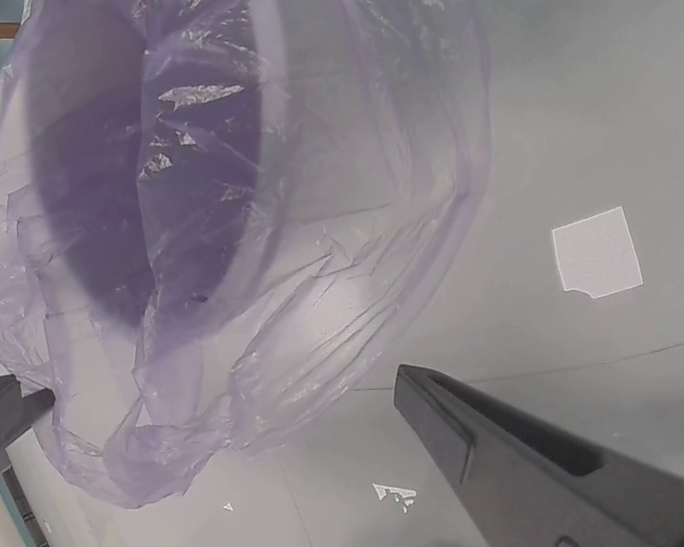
Need to know if the point at x=6, y=509 is further from the camera than the point at x=498, y=225. (Y/N) Y
Tell me the distance from the viewpoint to the point at x=565, y=7. about 23.7 cm
Could you estimate how far the point at x=476, y=238 is from the camera? about 33.0 cm
i need the depth for the point at x=250, y=514 about 62.9 cm
If you measured from the camera, would the point at x=572, y=188 or the point at x=317, y=427 be closer? the point at x=572, y=188
distance the point at x=476, y=238 and the point at x=572, y=188 about 8.2 cm
